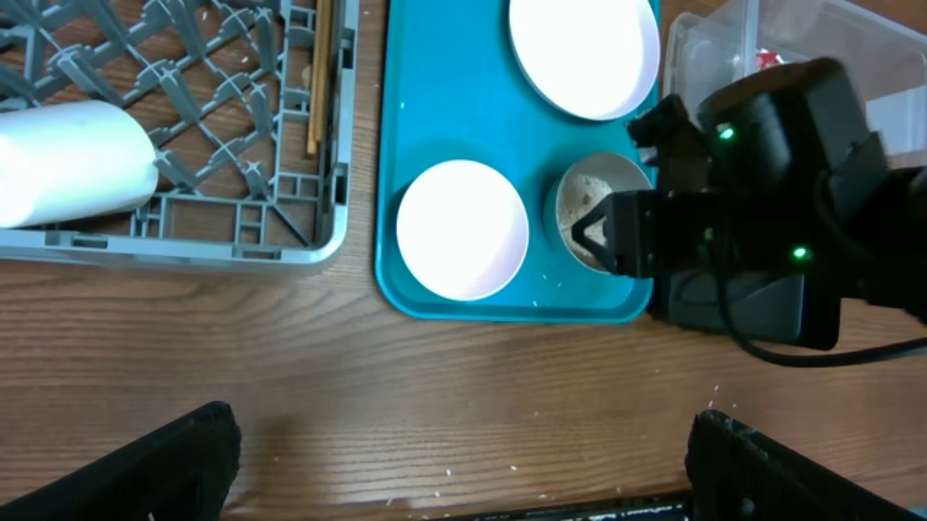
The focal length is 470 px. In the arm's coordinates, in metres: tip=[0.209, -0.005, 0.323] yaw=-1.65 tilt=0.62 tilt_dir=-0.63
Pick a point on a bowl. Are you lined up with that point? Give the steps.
Bowl: pixel (461, 222)
Where the gripper would land if lowered straight down: (326, 321)
Offset right in the picture ≈ 0.114 m
Offset up in the picture ≈ 0.091 m
Picture right, in the arm's axes = (cos(yaw), sin(yaw)) = (cos(-1.65), sin(-1.65)) = (-0.079, -0.997)
Picture up, in the arm's axes = (-sin(yaw), cos(yaw)) = (0.997, -0.079)
Move = offset right · picture right + offset up · picture up = 0.114 · (-0.079, -0.997) + 0.091 · (0.997, -0.079) = (0.082, -0.121) m
Target = tip + move = (0.209, -0.005) + (0.082, -0.121) = (0.291, -0.126) m
Length of the move = √(0.082² + (-0.121)²) = 0.146 m
Lined up (within 0.02 m)? 0.146 ≥ 0.02, so no
